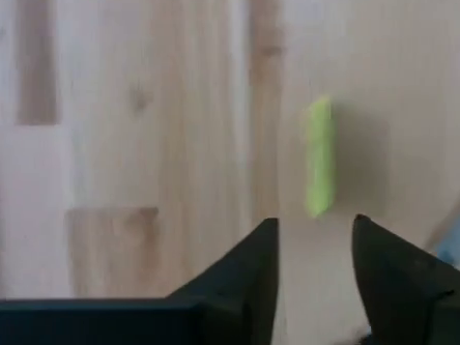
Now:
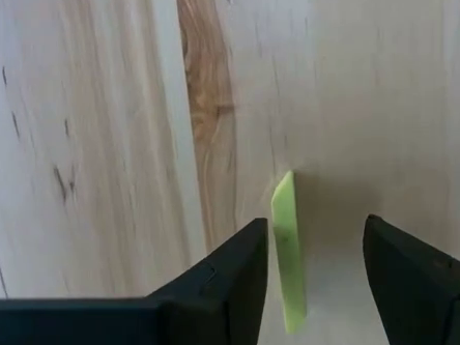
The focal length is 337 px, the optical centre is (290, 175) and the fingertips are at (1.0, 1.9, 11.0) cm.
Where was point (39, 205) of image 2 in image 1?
[119, 115]
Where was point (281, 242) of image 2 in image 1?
[313, 151]
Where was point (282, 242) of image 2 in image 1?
[314, 151]
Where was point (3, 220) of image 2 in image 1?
[88, 127]
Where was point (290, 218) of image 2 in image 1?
[322, 132]
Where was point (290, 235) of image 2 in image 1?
[321, 146]
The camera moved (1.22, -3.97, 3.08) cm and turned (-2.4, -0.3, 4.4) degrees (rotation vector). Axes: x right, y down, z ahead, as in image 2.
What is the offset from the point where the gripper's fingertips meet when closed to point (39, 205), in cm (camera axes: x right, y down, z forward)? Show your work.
Same point in image 1: (119, 115)
Lens distortion: small
Without the rotation = (119, 115) rotated by (2.4, 0.3, -4.4) degrees = (115, 114)
Shift in y = 114 - 205 = -91 px
Pixels from centre = 114 - 175 = -61 px
Depth = (focal length · move down - pixels from centre · move ahead) / shift = (337 · (-3.97) - (-61) · 3.08) / (-91) = (-1337.89 - (-187.88)) / (-91) = -1150.01 / (-91) = 12.6 cm
Right of the camera = (x - centre x) · depth / focal length = (39 - 290) · 12.6 / 337 = -9.4 cm
Down from the camera = (y - centre y) · depth / focal length = (205 - 175) · 12.6 / 337 = 1.1 cm
Offset = (right, down, depth) - fingertips = (-9.4, 1.1, 12.6) - (1.0, 1.9, 11.0) = (-10.4, -0.8, 1.6) cm
Between the fingers? no
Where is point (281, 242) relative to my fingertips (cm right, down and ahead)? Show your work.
Same point in image 1: (313, 151)
Lens distortion: small
Without the rotation = (313, 151) rotated by (2.4, 0.3, -4.4) degrees = (312, 135)
Shift in y = 135 - 242 = -107 px
Pixels from centre = 135 - 175 = -40 px
Depth = (focal length · move down - pixels from centre · move ahead) / shift = (337 · (-3.97) - (-40) · 3.08) / (-107) = (-1337.89 - (-123.2)) / (-107) = -1214.69 / (-107) = 11.4 cm
Right of the camera = (x - centre x) · depth / focal length = (281 - 290) · 11.4 / 337 = -0.3 cm
Down from the camera = (y - centre y) · depth / focal length = (242 - 175) · 11.4 / 337 = 2.3 cm
Offset = (right, down, depth) - fingertips = (-0.3, 2.3, 11.4) - (1.0, 1.9, 11.0) = (-1.3, 0.4, 0.4) cm
Between the fingers? yes
